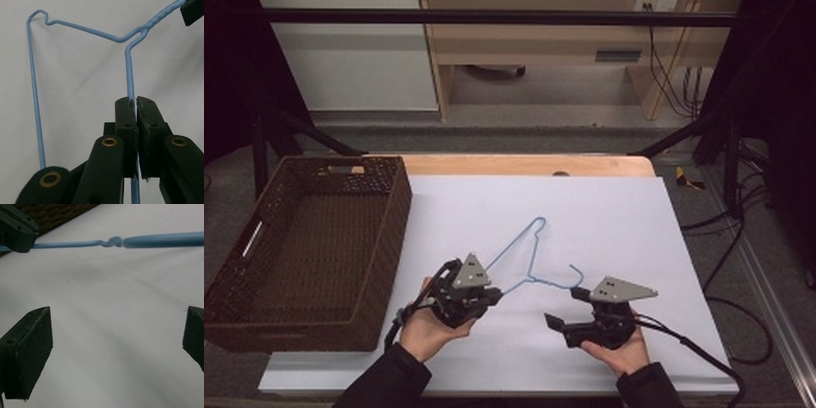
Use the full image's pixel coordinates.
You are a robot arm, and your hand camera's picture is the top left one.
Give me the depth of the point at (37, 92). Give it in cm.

Estimated at 22.7cm.

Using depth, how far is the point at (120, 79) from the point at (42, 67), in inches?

Close to 4.0in.

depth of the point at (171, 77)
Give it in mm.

Maybe 222mm.

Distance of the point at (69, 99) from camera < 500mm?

yep

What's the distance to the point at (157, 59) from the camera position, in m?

Its depth is about 0.236m.

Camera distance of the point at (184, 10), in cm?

Maybe 17.7cm.

